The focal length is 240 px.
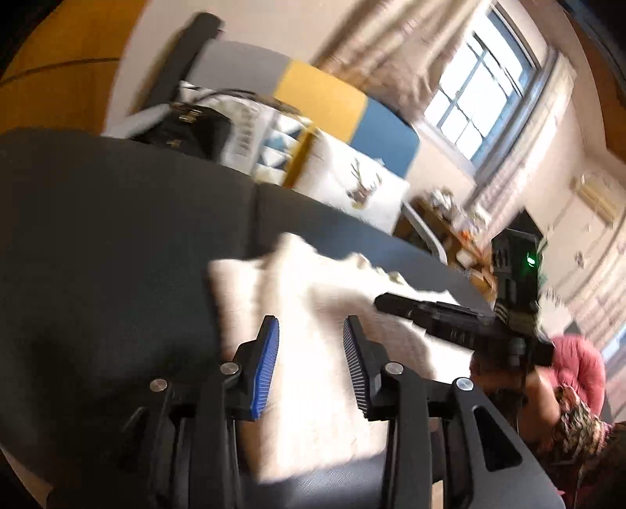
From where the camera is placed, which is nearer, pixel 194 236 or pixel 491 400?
pixel 491 400

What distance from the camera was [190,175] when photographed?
14.25 inches

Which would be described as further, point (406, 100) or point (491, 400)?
point (406, 100)

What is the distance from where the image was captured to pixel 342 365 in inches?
7.83

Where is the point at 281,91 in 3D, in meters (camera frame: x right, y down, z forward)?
(-0.106, -0.678, 0.775)

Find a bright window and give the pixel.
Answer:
(481, 90)

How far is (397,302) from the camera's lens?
19.3cm

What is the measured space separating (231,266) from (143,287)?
0.093 m

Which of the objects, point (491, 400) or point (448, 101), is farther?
point (448, 101)

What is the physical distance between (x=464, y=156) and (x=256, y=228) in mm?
1794

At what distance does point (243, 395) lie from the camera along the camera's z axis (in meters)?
0.068

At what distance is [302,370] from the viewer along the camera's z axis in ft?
0.589

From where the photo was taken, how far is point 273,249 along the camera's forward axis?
1.064ft

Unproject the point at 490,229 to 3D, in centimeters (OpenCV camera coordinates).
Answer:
(139.7, -25.3, 145.3)

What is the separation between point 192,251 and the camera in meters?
0.251

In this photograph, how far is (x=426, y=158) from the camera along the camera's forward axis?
132.4 cm

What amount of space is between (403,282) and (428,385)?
0.377 m

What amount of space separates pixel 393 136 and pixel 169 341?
1.173m

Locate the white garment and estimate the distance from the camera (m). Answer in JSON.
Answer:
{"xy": [313, 305], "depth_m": 0.238}
